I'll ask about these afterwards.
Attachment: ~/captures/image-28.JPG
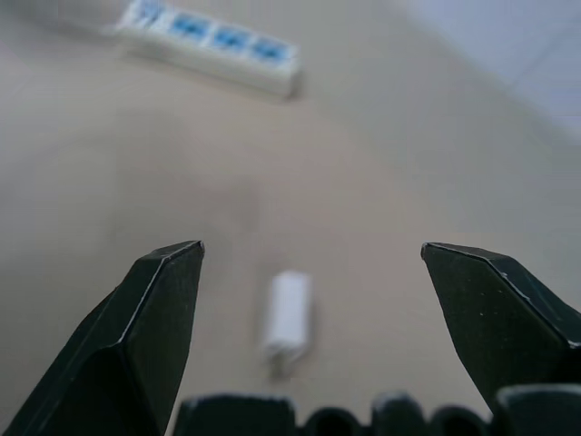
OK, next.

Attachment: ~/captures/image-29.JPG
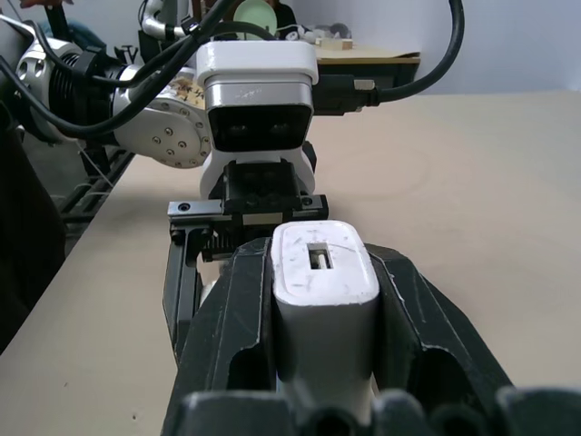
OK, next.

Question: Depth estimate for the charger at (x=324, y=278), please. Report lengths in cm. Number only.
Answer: 7.2

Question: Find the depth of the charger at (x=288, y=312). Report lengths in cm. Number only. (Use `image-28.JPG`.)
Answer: 21.7

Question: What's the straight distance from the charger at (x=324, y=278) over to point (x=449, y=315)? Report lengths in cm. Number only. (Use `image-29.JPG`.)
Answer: 2.4

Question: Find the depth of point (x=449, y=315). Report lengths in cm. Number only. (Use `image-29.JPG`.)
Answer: 6.3

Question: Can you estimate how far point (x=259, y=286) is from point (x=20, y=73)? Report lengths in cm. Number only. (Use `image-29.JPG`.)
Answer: 24.4

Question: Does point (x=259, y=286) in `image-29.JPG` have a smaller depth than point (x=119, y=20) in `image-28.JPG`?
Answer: yes

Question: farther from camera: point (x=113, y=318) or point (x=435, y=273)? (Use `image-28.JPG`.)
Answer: point (x=435, y=273)

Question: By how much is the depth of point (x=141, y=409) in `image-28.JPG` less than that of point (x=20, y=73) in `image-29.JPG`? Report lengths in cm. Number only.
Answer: 15.9

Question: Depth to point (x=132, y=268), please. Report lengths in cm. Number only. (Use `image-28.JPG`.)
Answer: 7.4

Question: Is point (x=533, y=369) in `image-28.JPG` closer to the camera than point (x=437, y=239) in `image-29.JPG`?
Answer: yes

